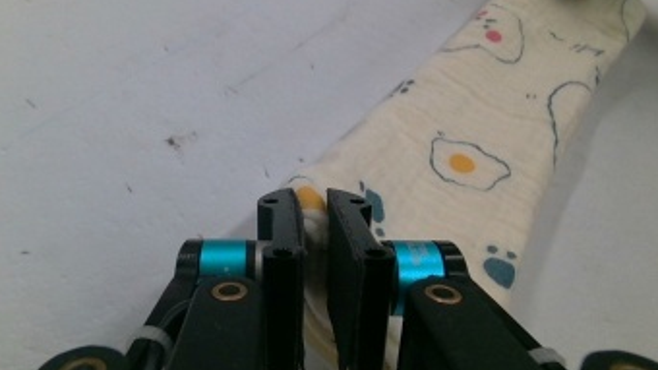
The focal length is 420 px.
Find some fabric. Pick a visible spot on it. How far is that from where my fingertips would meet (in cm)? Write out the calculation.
Where the fingertips would meet: at (305, 233), depth ≈ 11.4 cm
Fabric: at (449, 154), depth ≈ 16.9 cm
Ahead = object depth - fingertip depth = 16.9 - 11.4 = 5.5 cm
Right of the fingertips ≈ 6.3 cm
Down from the fingertips ≈ -2.8 cm
Total distance = sqrt(ahead^2 + right^2 + down^2) = sqrt(5.5^2 + 6.3^2 + (-2.8)^2) = 8.8 cm
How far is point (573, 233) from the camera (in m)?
0.18
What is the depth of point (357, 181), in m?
0.15
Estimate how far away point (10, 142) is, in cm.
15.3
